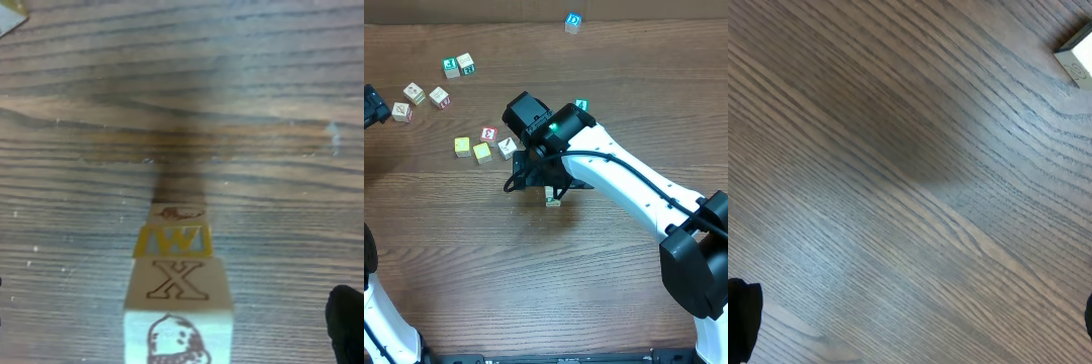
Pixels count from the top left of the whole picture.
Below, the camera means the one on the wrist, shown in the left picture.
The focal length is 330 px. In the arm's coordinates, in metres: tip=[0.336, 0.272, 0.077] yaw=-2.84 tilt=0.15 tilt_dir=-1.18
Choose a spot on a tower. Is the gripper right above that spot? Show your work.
Tower: at (175, 278)
Where the gripper would land: (169, 301)
Offset right in the picture ~ 0.002 m
Offset up in the picture ~ 0.003 m
Picture right, in the arm's axes = (cos(yaw), sin(yaw)) = (cos(-2.84), sin(-2.84)) = (-0.955, -0.297)
Picture up, in the arm's axes = (-sin(yaw), cos(yaw)) = (0.297, -0.955)
Move = offset right * picture right + offset up * picture up = 0.002 * (-0.955, -0.297) + 0.003 * (0.297, -0.955) = (-0.001, -0.003) m
Goal = tip + move = (0.336, 0.272) + (-0.001, -0.003) = (0.335, 0.269) m
Distance to move = sqrt((-0.001)**2 + (-0.003)**2) = 0.003 m
Lined up (within 0.02 m)? 0.003 < 0.02, so yes
